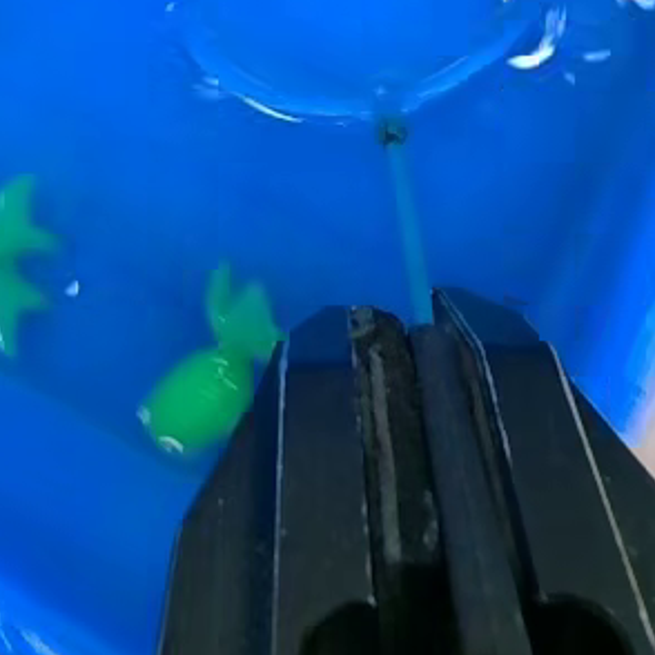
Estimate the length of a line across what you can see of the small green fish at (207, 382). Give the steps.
True size ≈ 3.6 cm
Endpoints: (170, 452), (260, 285)
Apparent size = √((260 - 170)² + (452 - 285)²) = 190 px
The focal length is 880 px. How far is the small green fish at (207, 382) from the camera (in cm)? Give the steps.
Depth = focal length × true size / apparent size = 880 × 3.6 / 190 = 16.7 cm
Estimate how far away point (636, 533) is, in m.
0.061
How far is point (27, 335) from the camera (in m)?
0.179
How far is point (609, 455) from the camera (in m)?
0.066
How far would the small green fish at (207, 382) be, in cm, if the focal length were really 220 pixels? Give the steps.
Depth = focal length × true size / apparent size = 220 × 3.6 / 190 = 4.2 cm
